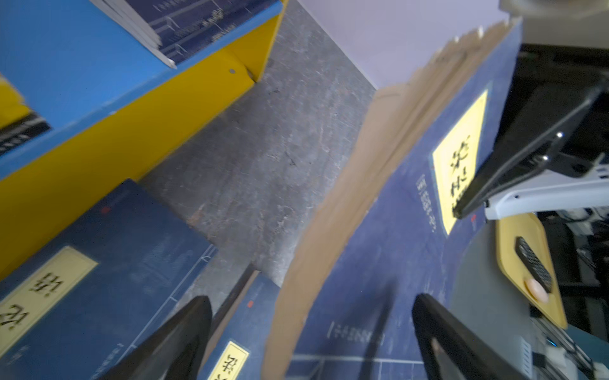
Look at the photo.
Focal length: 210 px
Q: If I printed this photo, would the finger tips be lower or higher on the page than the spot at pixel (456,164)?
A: In the photo, the finger tips appear lower than the spot at pixel (456,164).
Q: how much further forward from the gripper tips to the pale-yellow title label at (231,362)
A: Something like 7.5 cm.
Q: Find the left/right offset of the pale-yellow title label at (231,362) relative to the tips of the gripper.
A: 8.9 cm to the left to line up with the pale-yellow title label at (231,362).
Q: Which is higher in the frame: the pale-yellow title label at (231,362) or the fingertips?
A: The fingertips are higher in the frame.
